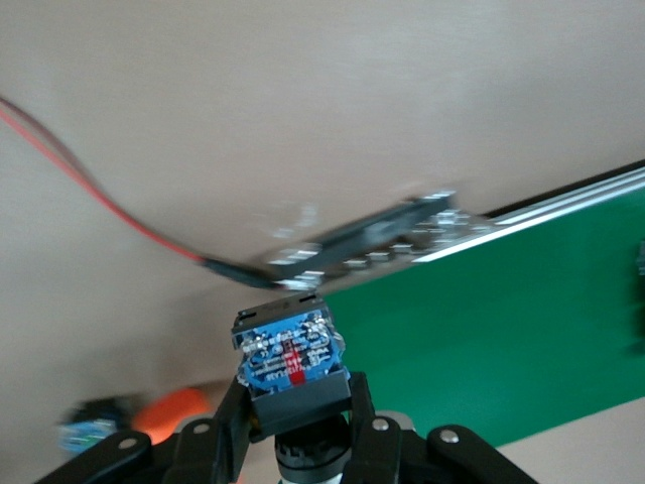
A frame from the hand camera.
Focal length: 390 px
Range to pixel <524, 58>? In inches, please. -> Approx. 10.7 in
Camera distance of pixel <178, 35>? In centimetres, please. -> Approx. 24.6 cm
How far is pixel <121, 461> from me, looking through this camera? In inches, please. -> Approx. 3.9 in
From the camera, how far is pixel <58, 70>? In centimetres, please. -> Approx. 24.4 cm
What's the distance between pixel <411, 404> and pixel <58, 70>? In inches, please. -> Approx. 12.2 in
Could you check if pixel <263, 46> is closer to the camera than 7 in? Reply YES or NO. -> NO
